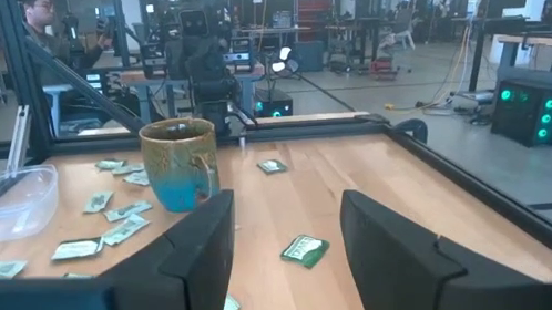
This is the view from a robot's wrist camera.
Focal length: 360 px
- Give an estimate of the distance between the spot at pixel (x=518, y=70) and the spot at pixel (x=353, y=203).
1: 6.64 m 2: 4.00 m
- 2
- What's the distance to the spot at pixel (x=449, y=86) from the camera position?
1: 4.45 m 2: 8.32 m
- 1
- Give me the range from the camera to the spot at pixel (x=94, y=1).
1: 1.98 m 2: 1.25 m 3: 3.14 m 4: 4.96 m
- 3
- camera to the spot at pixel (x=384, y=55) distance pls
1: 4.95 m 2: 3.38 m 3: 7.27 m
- 1
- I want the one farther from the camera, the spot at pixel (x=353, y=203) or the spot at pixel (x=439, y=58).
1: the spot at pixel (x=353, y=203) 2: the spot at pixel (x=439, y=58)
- 2
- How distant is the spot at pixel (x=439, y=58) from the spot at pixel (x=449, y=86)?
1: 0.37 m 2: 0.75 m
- 2
